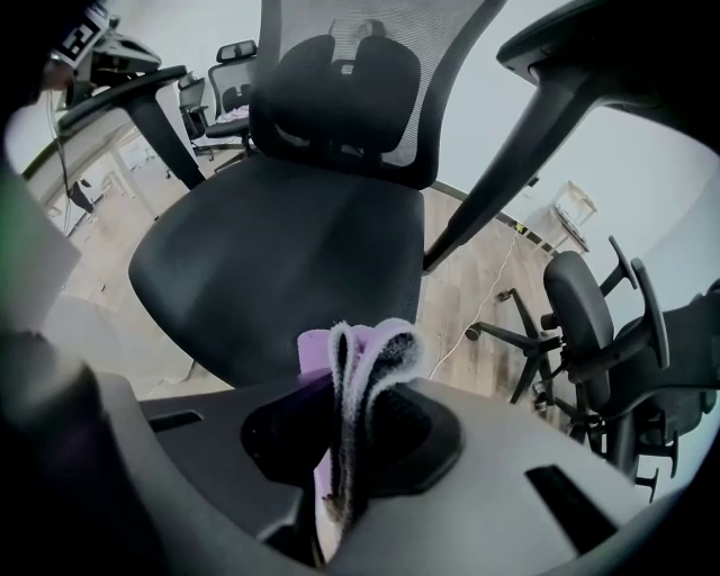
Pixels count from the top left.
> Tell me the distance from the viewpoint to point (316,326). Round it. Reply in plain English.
Point (316,326) lies at roughly 16 centimetres from the camera.
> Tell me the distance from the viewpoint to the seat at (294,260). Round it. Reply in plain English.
The seat at (294,260) lies at roughly 20 centimetres from the camera.
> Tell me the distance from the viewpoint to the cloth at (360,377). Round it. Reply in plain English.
The cloth at (360,377) lies at roughly 7 centimetres from the camera.
